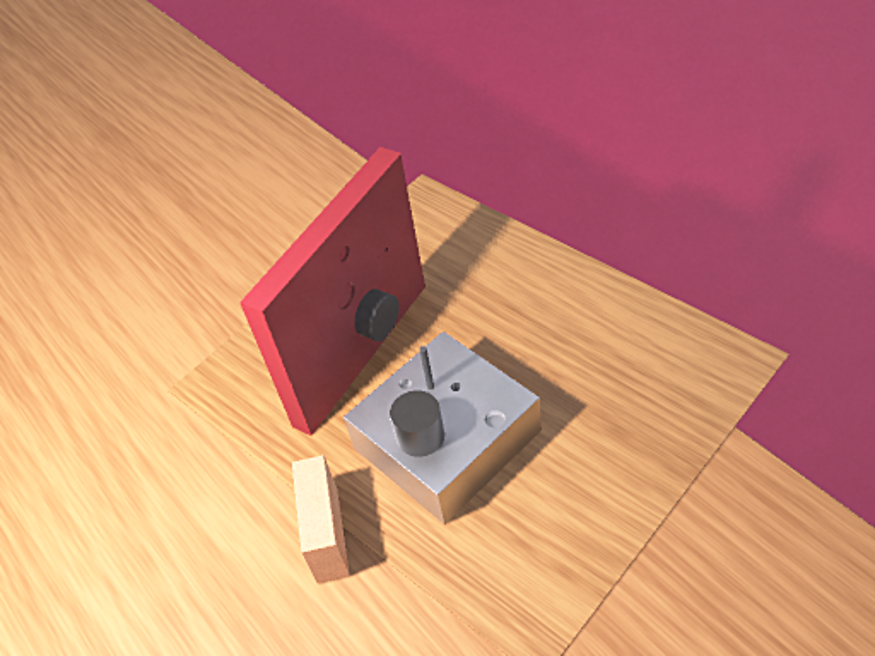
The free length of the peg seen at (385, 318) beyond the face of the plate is 2.0 centimetres.
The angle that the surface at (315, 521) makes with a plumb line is 90°.
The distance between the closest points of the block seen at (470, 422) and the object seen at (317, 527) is 3.9 centimetres.
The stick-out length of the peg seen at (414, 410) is 3.8 centimetres.
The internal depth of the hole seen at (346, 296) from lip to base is 0.3 centimetres.
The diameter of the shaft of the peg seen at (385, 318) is 4.7 centimetres.
